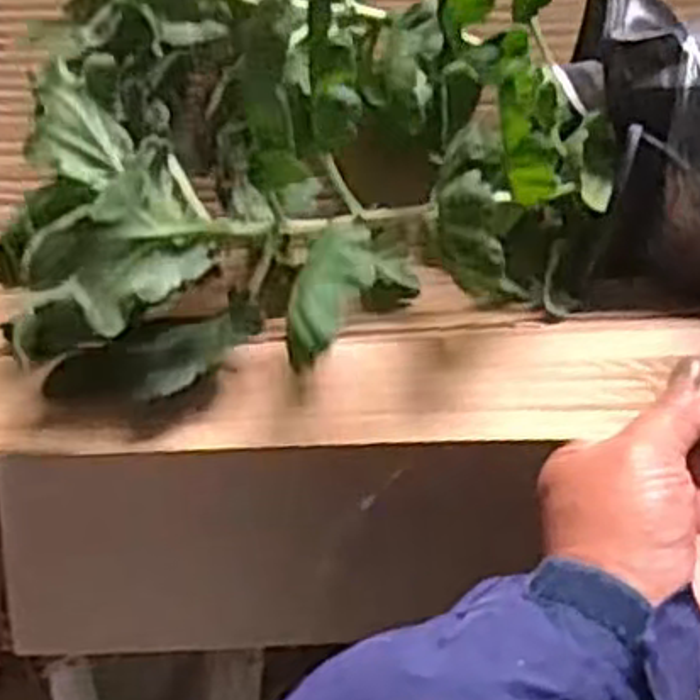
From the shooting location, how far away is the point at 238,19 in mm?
518

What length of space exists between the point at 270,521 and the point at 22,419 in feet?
1.271

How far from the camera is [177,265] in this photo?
43.4 cm

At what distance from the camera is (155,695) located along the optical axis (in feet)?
3.465

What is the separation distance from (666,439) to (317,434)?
5.17 inches

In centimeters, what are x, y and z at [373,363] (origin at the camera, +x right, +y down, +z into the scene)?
(1.0, 0.6, 44.9)

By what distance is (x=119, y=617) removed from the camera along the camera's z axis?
70.5 cm

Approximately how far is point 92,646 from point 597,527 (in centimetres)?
39.8

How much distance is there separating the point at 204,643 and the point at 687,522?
469mm

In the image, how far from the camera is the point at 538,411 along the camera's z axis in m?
0.432

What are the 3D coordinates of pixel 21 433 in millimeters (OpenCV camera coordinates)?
(-125, 33, 452)

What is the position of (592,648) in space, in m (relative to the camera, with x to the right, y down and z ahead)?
(0.079, 0.097, 0.355)

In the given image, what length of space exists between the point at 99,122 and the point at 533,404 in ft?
0.659

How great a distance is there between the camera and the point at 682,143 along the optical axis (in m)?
0.448

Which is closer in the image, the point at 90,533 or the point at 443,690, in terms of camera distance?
the point at 443,690

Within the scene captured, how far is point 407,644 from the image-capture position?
1.230 feet

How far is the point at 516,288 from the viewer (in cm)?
51.1

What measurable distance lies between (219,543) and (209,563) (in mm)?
17

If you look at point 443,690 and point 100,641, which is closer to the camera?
point 443,690

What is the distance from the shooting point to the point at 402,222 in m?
0.488
